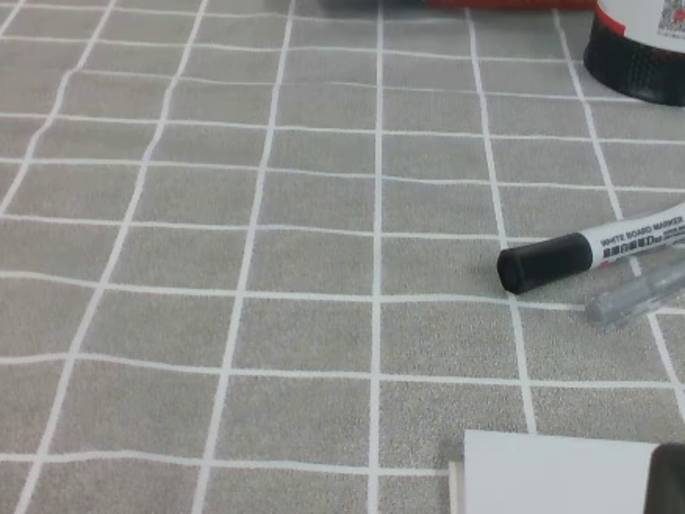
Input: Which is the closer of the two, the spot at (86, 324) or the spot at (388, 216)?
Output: the spot at (86, 324)
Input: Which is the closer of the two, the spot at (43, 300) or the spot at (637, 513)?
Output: the spot at (637, 513)
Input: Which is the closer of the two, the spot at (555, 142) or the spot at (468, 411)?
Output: the spot at (468, 411)
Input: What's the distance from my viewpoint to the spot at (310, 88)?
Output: 45.6 cm
